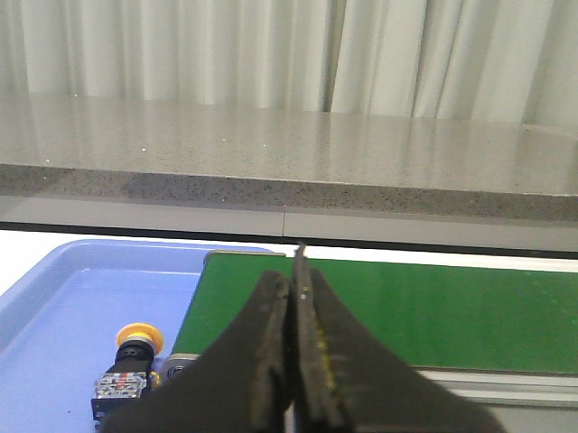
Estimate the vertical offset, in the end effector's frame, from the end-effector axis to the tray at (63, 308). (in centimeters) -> 18.8 centimeters down.
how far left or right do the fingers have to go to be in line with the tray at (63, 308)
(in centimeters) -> 22.1 centimeters left.
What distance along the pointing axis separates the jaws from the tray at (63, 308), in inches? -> ~11.3 inches.
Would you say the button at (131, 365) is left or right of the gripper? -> Left.
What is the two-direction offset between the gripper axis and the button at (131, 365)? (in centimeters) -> 11.8 centimeters left; 16.7 centimeters down.
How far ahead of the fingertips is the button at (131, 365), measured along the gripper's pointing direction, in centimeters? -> ~18.0 centimeters.
